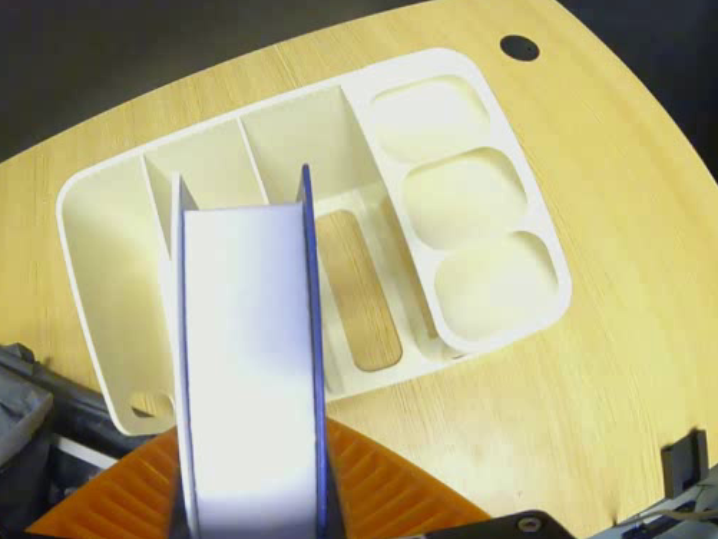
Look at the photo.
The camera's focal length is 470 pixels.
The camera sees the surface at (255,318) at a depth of 0.11 metres.
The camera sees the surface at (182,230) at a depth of 0.11 metres.
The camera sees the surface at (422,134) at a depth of 0.31 metres.
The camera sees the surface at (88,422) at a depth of 0.39 metres.
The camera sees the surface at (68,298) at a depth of 0.46 metres.
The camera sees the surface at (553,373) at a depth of 0.39 metres.
